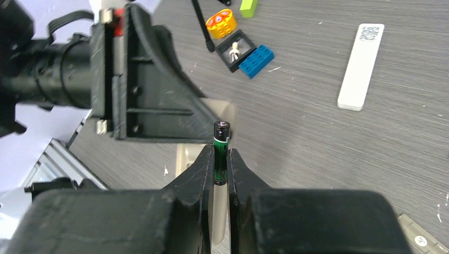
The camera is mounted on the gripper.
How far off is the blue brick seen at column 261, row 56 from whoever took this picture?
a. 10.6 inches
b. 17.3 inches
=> b
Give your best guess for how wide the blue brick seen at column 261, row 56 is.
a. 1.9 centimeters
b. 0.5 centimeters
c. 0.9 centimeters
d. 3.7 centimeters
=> d
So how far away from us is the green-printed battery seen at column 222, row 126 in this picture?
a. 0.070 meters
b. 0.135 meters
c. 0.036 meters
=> b
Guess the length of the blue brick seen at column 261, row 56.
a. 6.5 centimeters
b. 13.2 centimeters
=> a
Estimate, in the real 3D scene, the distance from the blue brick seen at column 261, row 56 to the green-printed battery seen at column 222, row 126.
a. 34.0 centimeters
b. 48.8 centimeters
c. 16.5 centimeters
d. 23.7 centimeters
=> a
